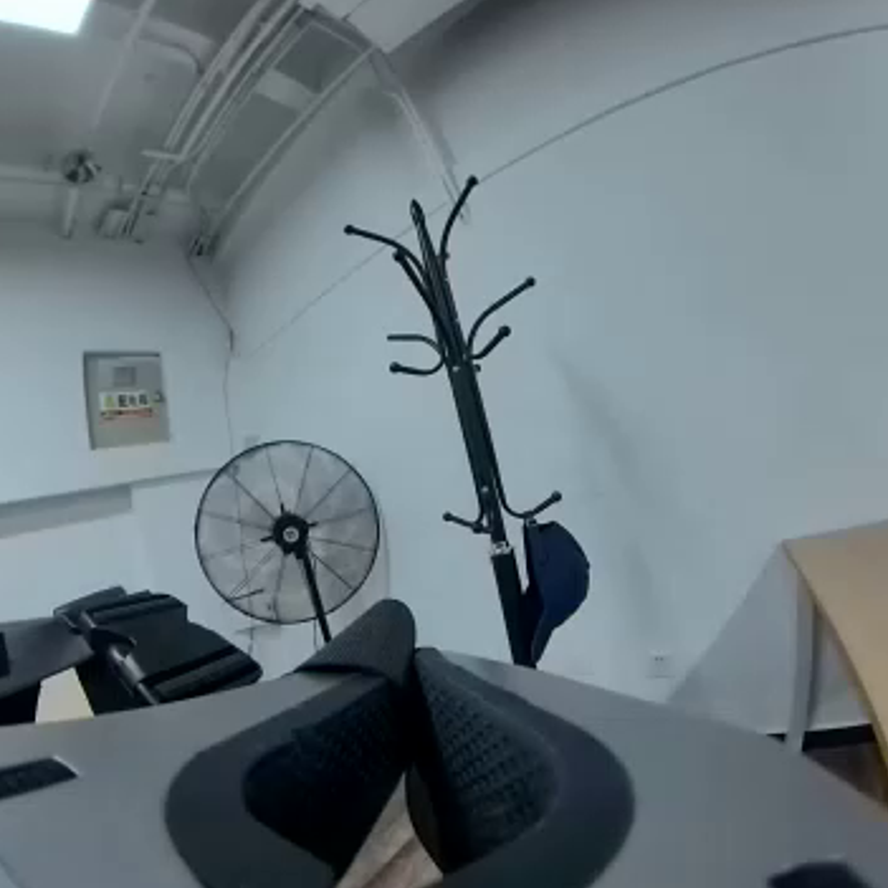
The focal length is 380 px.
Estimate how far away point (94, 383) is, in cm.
183.9
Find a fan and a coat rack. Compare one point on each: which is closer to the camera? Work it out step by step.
Fan: at (287, 522), depth ≈ 165.5 cm
Coat rack: at (428, 271), depth ≈ 79.2 cm
Depths: 79.2 < 165.5
Closer to the camera: coat rack
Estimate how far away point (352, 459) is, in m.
1.85
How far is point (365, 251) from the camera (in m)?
1.65
